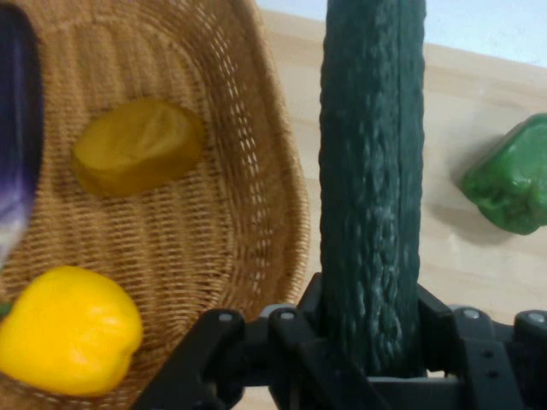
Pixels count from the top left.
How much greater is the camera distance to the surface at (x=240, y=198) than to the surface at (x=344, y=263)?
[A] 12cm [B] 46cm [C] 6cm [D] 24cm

D

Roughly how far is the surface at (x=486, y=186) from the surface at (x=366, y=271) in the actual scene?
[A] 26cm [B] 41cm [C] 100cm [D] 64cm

A

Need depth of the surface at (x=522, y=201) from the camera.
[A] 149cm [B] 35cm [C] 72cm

B

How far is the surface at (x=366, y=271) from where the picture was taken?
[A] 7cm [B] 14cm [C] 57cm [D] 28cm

B

